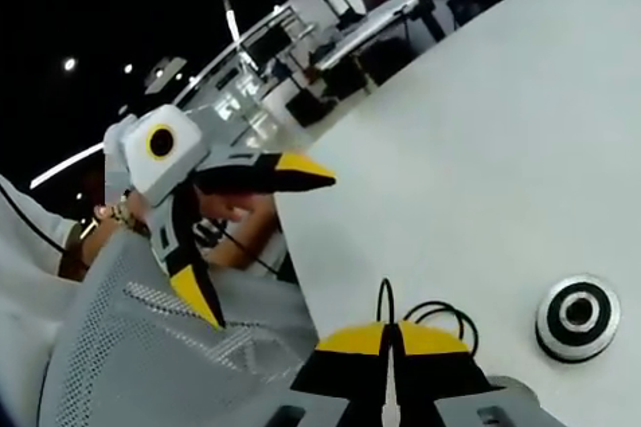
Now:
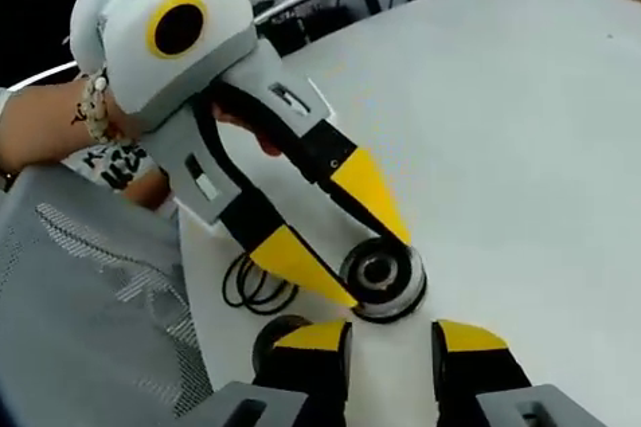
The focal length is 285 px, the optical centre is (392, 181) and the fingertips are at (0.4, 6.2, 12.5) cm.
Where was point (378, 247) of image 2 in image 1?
[578, 289]
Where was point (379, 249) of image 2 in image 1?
[579, 290]
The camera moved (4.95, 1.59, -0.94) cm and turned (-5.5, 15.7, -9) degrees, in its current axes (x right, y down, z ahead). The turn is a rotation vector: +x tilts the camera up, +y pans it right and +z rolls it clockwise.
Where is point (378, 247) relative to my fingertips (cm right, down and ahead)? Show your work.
Same point in image 1: (578, 289)
Lens distortion: too large to triangulate
Depth: about 13.7 cm
Right of the camera = (x - centre x) * depth / focal length = (378 - 392) * 13.7 / 285 = -0.7 cm
Down from the camera = (y - centre y) * depth / focal length = (247 - 181) * 13.7 / 285 = 3.2 cm
From the fingertips = (right, down, depth) - fingertips = (-0.7, 3.2, 13.7) - (0.4, 6.2, 12.5) = (-1.1, -3.0, 1.2) cm
Would closing now pinch that exact spot? no
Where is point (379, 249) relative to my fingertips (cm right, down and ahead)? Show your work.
Same point in image 1: (579, 290)
Lens distortion: too large to triangulate
Depth: about 13.6 cm
Right of the camera = (x - centre x) * depth / focal length = (379 - 392) * 13.6 / 285 = -0.6 cm
Down from the camera = (y - centre y) * depth / focal length = (249 - 181) * 13.6 / 285 = 3.2 cm
From the fingertips = (right, down, depth) - fingertips = (-0.6, 3.2, 13.6) - (0.4, 6.2, 12.5) = (-1.0, -3.0, 1.1) cm
Would closing now pinch that exact spot? no
